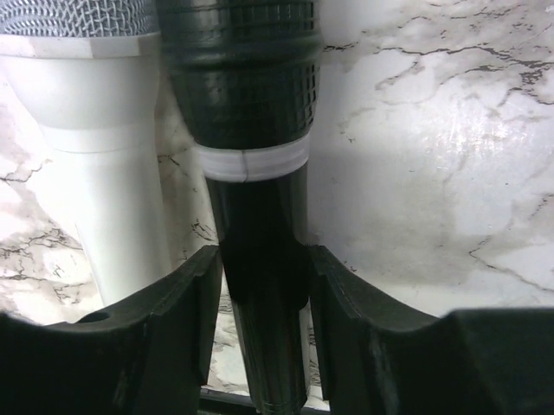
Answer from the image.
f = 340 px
1. What's the depth of pixel 41,38 in this frame? In m, please. Reply in plain English.
About 0.08 metres from the camera.
2. What distance separates pixel 147,234 from pixel 293,18? In m, please. Reply in plain English.
It's about 0.10 metres.
3. Depth reading at pixel 293,18? In m, please. Reply in plain English.
It's 0.08 metres away.
